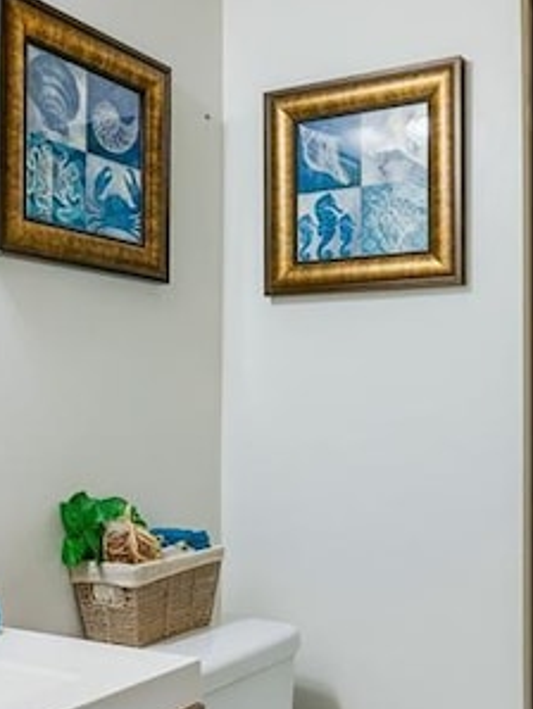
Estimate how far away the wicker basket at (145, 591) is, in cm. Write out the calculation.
Edges: (75, 612), (219, 588)
Actual span ≈ 26.3 cm
Span in the image = √((219 − 75)² + (612 − 588)²) = 146 px
Focal length ≈ 970 px
Depth = focal length × actual span ÷ span in the image = 970 × 26.3 ÷ 146 = 174.7 cm
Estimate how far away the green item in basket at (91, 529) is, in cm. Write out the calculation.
Edges: (58, 521), (144, 521)
Actual span ≈ 15.6 cm
Span in the image = 144 − 58 = 86 px
Depth = focal length × actual span ÷ span in the image = 970 × 15.6 ÷ 86 = 176.0 cm
